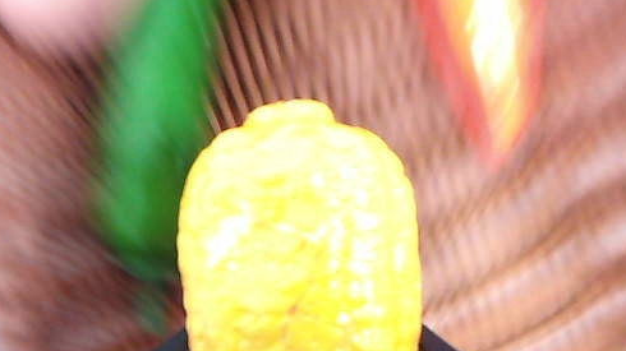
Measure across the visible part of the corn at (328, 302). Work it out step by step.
Actual size ≈ 4.1 cm
Endpoints: (184, 302), (422, 302)
Apparent size = 422 − 184 = 238 px
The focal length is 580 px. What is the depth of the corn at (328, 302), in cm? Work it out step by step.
Depth = focal length × actual size / apparent size = 580 × 4.1 / 238 = 10.0 cm
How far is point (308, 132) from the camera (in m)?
0.10
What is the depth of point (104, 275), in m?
0.17
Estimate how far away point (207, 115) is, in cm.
18.4
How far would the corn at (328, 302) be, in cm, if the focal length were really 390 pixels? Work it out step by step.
Depth = focal length × actual size / apparent size = 390 × 4.1 / 238 = 6.7 cm
